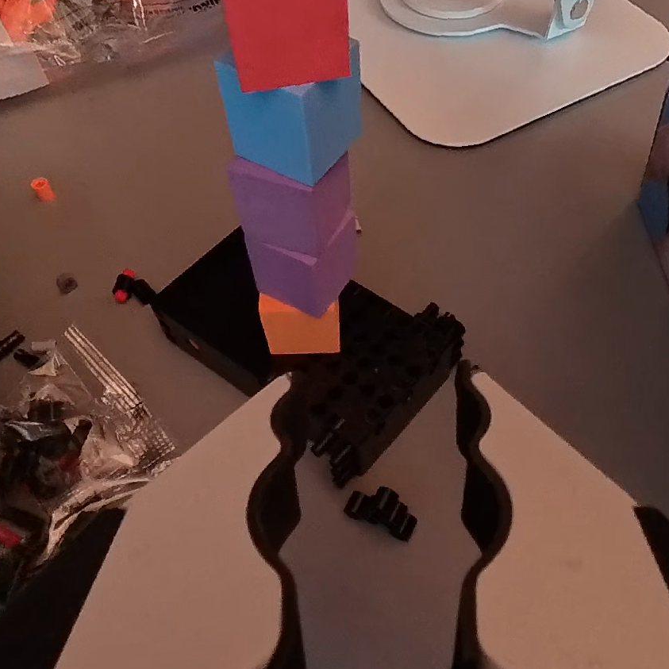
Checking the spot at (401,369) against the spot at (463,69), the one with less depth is the spot at (401,369).
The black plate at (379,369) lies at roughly 231 mm from the camera.
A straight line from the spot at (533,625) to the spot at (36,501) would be 208 mm long.
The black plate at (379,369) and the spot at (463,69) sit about 215 mm from each other.
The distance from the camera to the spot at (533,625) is 69 mm.
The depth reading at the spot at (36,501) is 229 mm.
